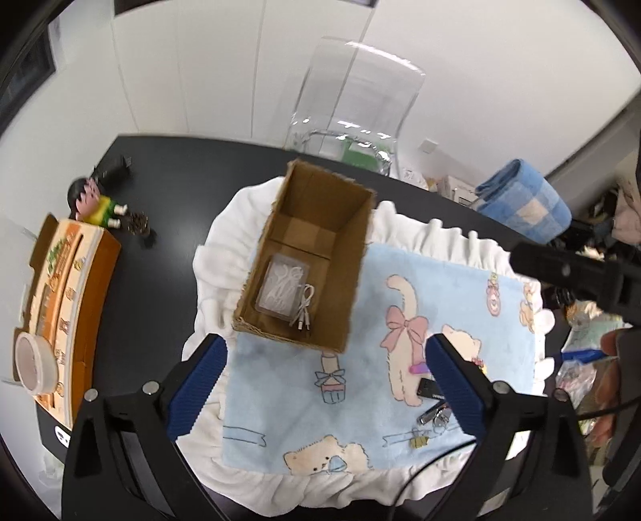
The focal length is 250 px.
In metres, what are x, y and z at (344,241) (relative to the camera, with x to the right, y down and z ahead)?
(0.025, -0.034, 0.341)

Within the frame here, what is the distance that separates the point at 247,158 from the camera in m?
0.438

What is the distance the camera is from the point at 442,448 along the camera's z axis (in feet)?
1.058

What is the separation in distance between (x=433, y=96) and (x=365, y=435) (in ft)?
4.258

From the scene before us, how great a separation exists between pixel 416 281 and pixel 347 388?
0.221m

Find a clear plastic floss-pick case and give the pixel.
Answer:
(282, 290)

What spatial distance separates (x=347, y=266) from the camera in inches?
11.40

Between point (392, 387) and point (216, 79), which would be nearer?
point (392, 387)

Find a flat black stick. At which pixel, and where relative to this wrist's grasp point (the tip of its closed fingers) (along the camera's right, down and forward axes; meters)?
[431,390], offset (0.179, 0.179, 0.223)

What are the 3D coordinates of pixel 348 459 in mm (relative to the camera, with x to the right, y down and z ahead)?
(35, 300, 291)

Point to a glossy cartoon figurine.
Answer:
(93, 202)

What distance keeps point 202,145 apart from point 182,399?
51.2 cm

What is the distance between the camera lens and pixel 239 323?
206mm

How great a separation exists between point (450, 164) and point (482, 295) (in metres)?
1.166

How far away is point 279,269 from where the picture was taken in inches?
13.87

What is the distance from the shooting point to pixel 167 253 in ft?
1.116

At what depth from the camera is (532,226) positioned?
2.401 feet

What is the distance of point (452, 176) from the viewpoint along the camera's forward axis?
1.361 meters

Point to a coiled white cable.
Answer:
[304, 310]

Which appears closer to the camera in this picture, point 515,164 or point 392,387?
point 392,387

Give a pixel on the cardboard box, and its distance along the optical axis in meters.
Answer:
(308, 256), 0.376 meters

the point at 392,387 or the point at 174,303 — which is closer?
the point at 174,303
